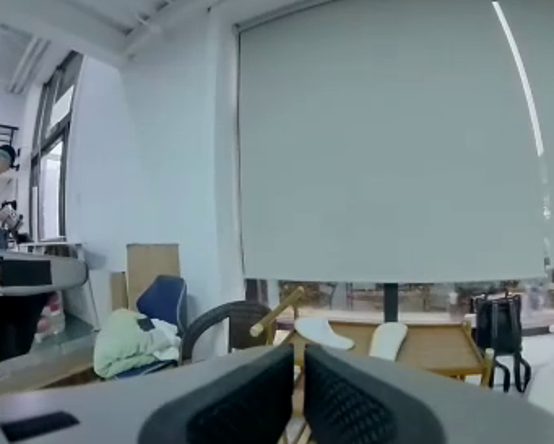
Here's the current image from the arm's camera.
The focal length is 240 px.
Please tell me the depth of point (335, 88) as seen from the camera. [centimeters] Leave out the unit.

129.4

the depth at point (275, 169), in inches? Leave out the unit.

57.8

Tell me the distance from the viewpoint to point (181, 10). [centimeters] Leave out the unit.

152.6

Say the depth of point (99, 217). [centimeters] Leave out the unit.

208.9

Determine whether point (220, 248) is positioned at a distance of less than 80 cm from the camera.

No

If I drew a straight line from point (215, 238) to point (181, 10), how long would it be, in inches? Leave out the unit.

70.6

